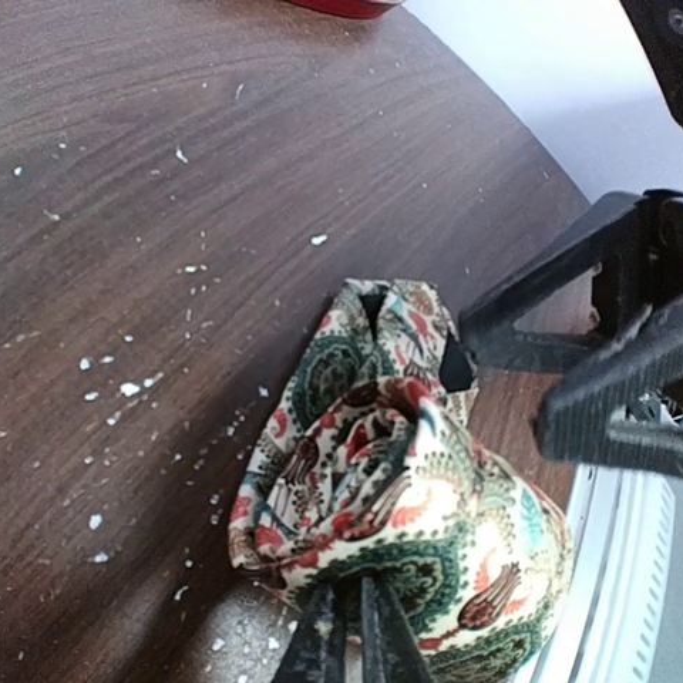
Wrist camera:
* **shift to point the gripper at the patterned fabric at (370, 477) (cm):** right 0.3, up 2.8
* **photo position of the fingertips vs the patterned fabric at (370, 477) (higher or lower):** lower
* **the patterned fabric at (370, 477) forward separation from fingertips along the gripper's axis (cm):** 0.9
